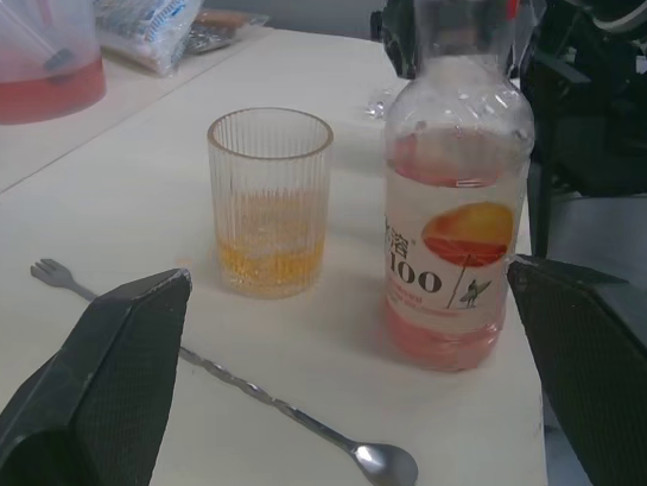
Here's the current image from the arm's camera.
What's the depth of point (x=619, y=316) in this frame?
0.069 meters
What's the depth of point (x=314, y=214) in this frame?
0.262 meters
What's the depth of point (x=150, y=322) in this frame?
0.076 meters
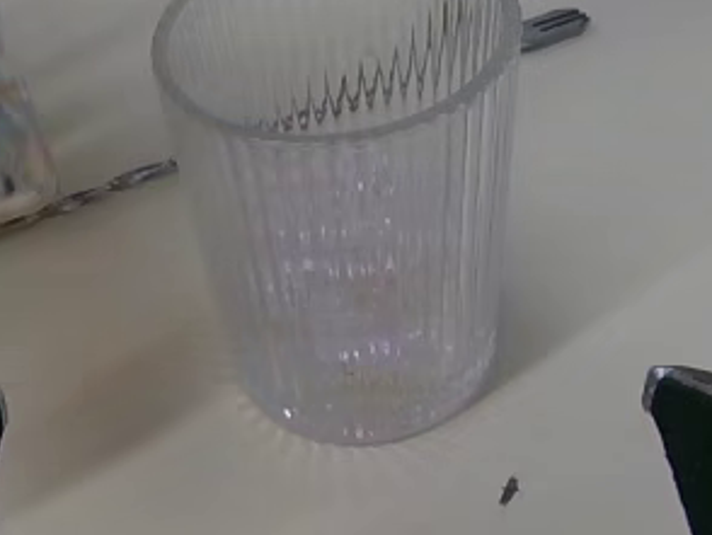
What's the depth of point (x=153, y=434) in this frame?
0.230 meters
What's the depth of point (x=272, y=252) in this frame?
0.180 meters
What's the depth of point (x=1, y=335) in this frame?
0.252 meters
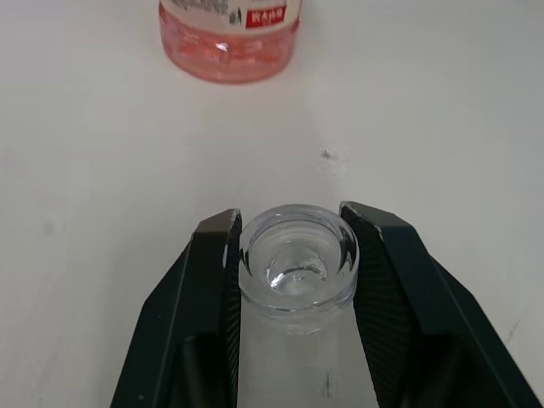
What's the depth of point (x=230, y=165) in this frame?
0.137 meters
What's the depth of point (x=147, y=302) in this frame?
0.067 meters
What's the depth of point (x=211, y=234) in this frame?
0.078 meters
